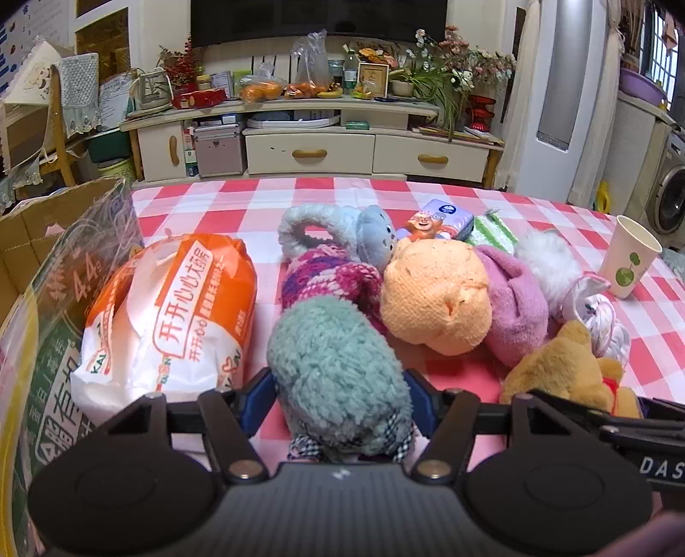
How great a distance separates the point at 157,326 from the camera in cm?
12.5

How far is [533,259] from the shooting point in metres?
0.201

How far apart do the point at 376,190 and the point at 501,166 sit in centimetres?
118.0

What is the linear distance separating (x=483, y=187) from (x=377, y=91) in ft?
2.135

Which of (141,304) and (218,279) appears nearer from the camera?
(141,304)

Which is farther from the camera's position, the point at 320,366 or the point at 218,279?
the point at 218,279

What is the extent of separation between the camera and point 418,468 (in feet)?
0.198

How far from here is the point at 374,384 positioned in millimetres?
110

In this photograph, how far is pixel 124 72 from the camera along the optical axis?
1033 millimetres

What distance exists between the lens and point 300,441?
0.117 metres

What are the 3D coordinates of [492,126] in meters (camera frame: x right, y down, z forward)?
(0.764, -0.878, 1.313)

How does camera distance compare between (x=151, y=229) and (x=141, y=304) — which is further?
(x=151, y=229)

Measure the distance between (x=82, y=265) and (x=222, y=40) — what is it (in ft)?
4.926

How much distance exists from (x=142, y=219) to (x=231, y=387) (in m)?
0.324

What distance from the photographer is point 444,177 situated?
1307 mm

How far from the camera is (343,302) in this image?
13.4cm

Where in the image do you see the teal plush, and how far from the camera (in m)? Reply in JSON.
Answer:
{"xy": [336, 373], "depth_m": 0.110}

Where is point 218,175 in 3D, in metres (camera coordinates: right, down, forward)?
(-0.520, -0.534, 1.220)
